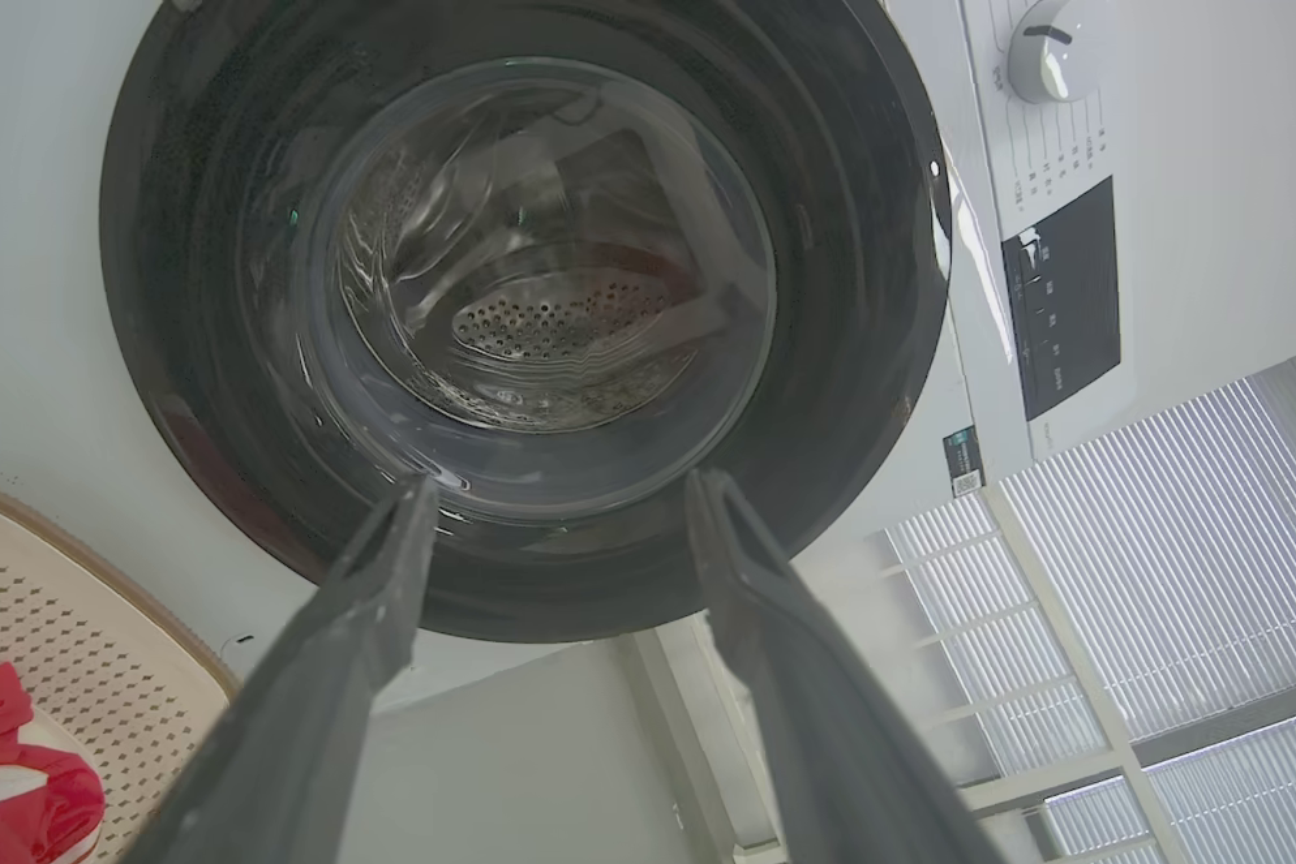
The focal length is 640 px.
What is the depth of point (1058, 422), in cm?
49.8
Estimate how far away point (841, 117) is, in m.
0.330
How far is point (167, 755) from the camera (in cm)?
49.8
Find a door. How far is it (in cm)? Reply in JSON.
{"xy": [188, 259], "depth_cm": 36.8}
